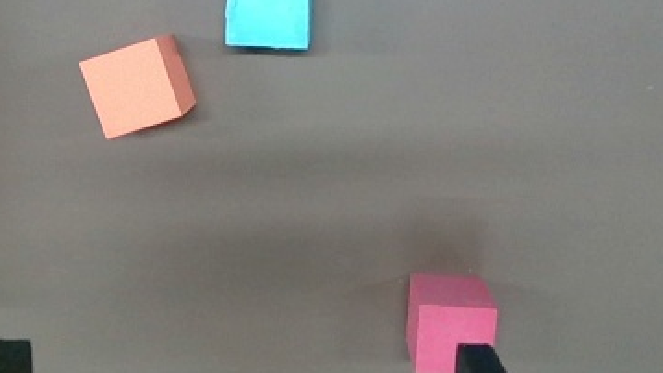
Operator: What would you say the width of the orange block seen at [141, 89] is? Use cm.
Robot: Approx. 7 cm
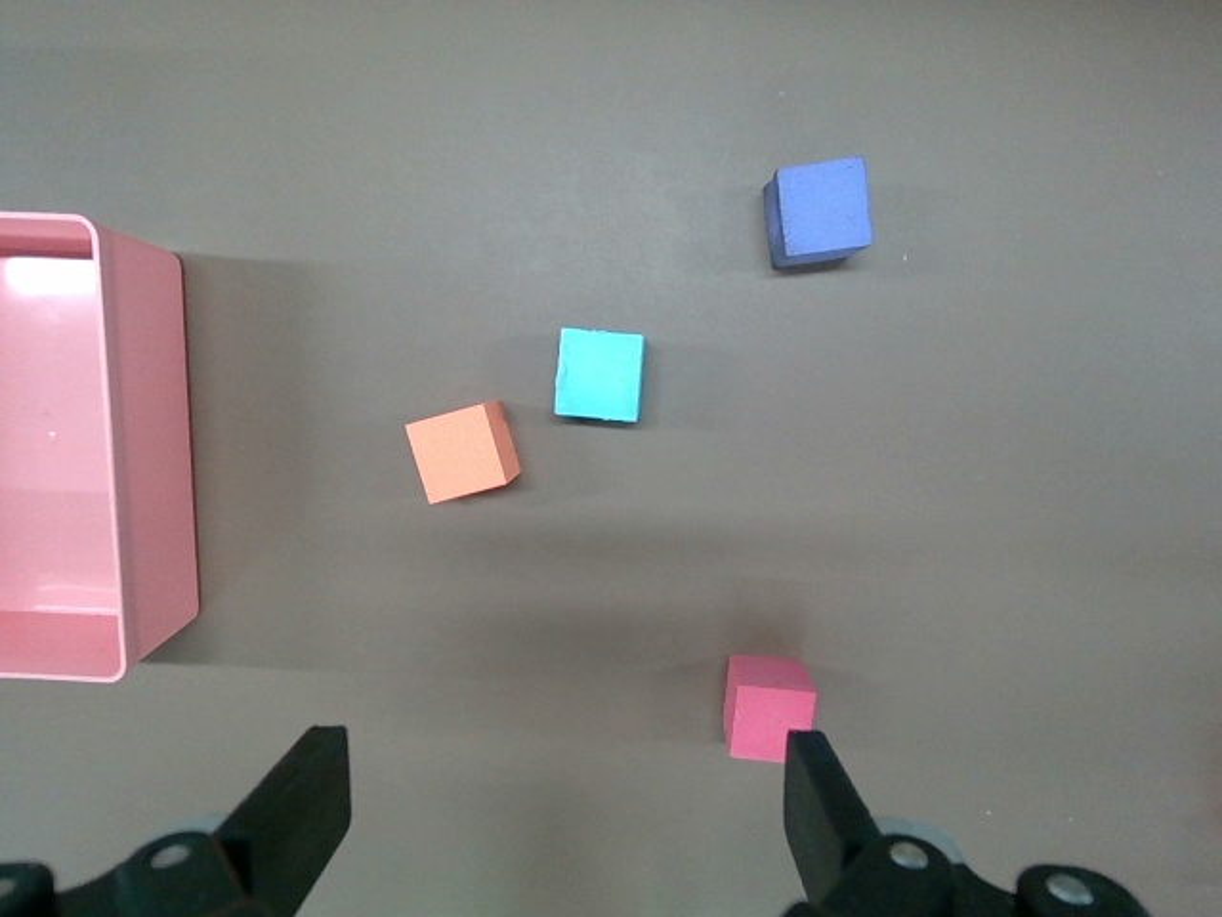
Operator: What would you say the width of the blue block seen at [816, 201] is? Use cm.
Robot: Approx. 7 cm
